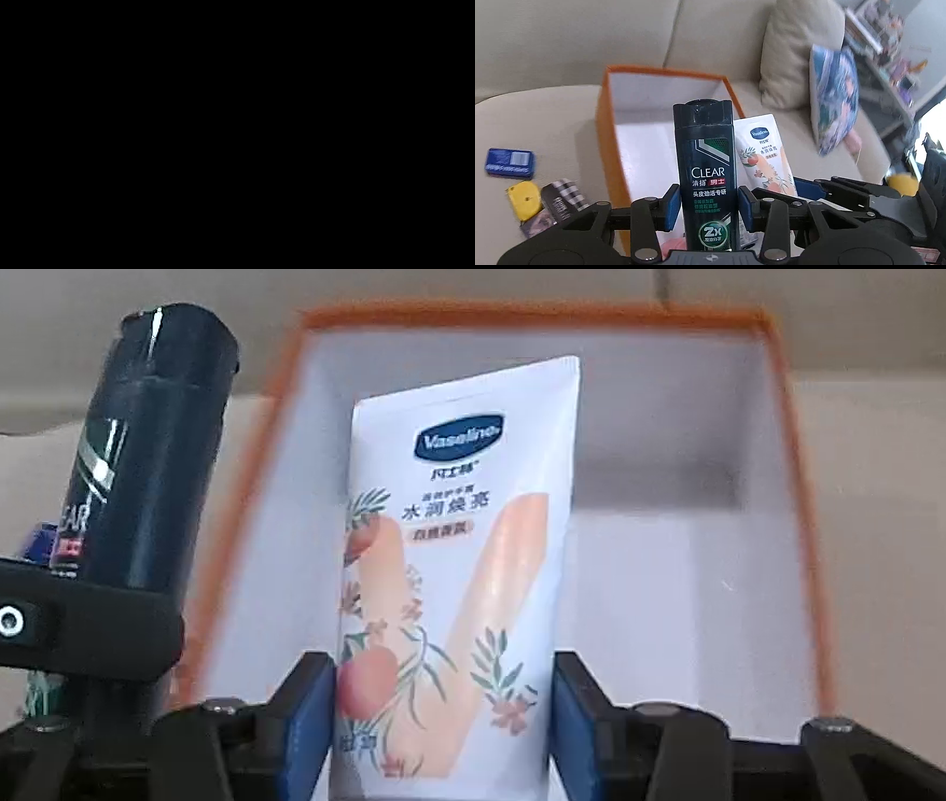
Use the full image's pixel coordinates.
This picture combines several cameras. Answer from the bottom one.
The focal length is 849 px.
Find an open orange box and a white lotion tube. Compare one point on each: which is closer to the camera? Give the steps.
Open orange box: pixel (802, 509), depth ≈ 29.1 cm
White lotion tube: pixel (457, 584), depth ≈ 13.9 cm
Depths: 13.9 < 29.1
Answer: white lotion tube
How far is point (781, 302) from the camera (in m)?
0.512
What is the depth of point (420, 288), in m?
0.531
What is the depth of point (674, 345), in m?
0.374
